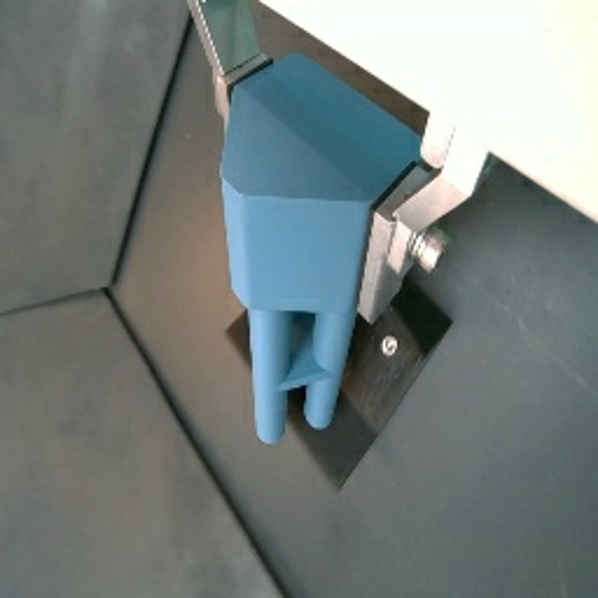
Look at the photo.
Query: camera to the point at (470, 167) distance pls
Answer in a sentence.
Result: It's 0.084 m away.
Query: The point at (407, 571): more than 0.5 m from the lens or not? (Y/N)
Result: N
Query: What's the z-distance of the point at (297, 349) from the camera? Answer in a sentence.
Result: The camera is 0.194 m from the point at (297, 349).
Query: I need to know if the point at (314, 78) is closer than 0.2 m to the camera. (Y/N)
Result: Y
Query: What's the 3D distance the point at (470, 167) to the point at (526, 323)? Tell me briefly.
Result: About 0.156 m.
